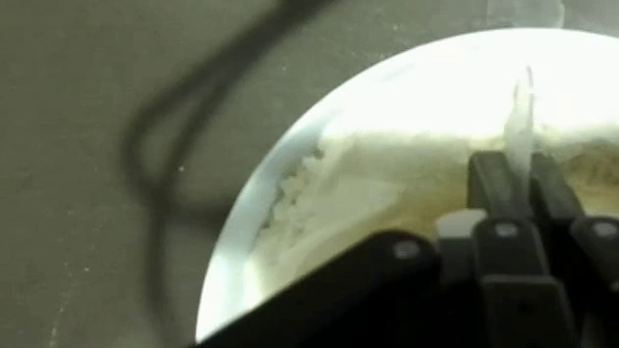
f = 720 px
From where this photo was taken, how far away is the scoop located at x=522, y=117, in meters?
0.174 m.

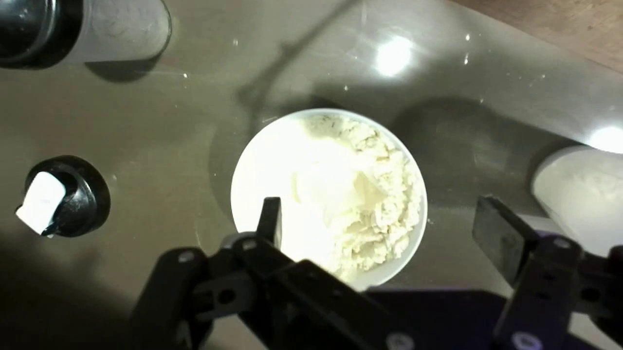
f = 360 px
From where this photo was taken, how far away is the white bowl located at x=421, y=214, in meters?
0.281 m.

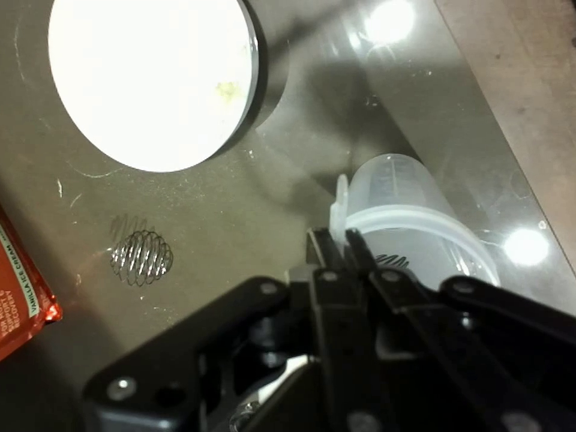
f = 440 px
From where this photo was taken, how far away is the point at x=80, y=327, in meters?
0.516 m.

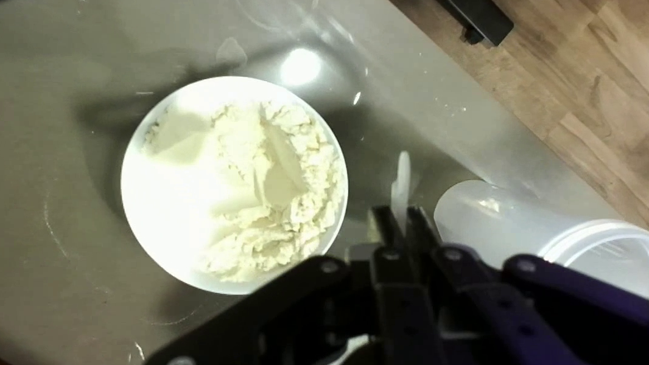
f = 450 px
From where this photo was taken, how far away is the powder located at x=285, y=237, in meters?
0.336 m.

